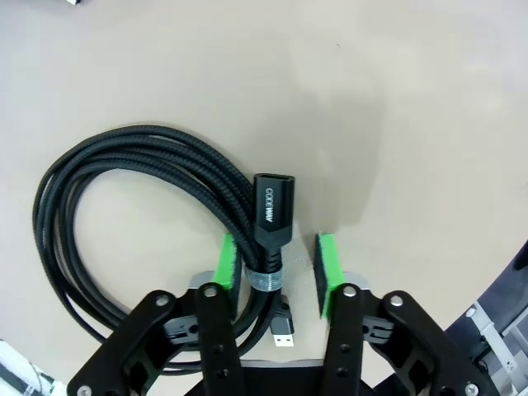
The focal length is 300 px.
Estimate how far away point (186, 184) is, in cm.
13.1
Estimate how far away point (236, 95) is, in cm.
12.6
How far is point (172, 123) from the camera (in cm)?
13.1
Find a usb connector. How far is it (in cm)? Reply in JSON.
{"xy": [281, 326], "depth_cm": 16.8}
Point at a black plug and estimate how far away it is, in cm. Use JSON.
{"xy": [274, 190], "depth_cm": 12.4}
